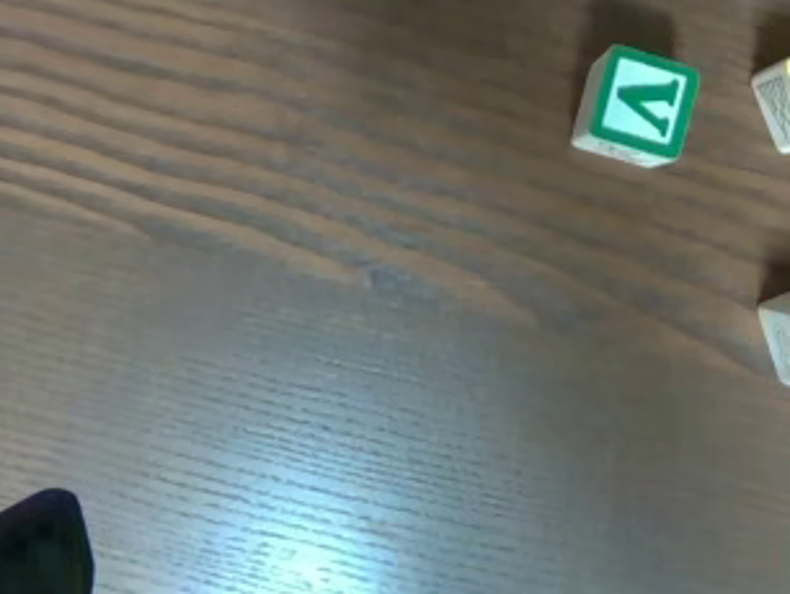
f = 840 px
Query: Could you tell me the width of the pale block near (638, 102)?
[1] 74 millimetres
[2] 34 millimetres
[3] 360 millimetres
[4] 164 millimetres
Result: 2
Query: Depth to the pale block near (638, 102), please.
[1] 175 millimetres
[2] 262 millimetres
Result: 2
